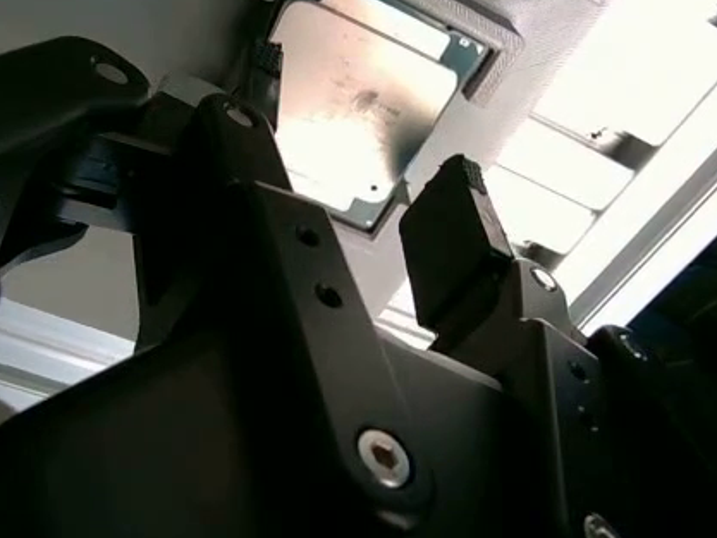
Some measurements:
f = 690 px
Figure out whether the cpu near (370, 83) or the spot at pixel (365, 375) is nearer the camera.
A) the cpu near (370, 83)
B) the spot at pixel (365, 375)
Answer:
B) the spot at pixel (365, 375)
Between the spot at pixel (532, 78) and the spot at pixel (301, 265), which is nearer the lens?
A) the spot at pixel (301, 265)
B) the spot at pixel (532, 78)
Answer:
A) the spot at pixel (301, 265)
How far off is the spot at pixel (564, 215) from the cpu near (370, 83)?
A) 8 cm
B) 18 cm
Answer:
A) 8 cm
Please tell me the depth of the spot at pixel (396, 40) as seen from the camera.
A) 15 cm
B) 10 cm
Answer:
A) 15 cm
How far is the spot at pixel (365, 375) to the spot at pixel (301, 265)?
Answer:
2 cm
Tell me if the spot at pixel (162, 382) is nearer to the camera than 20 cm.
A) Yes
B) No
Answer:
A) Yes
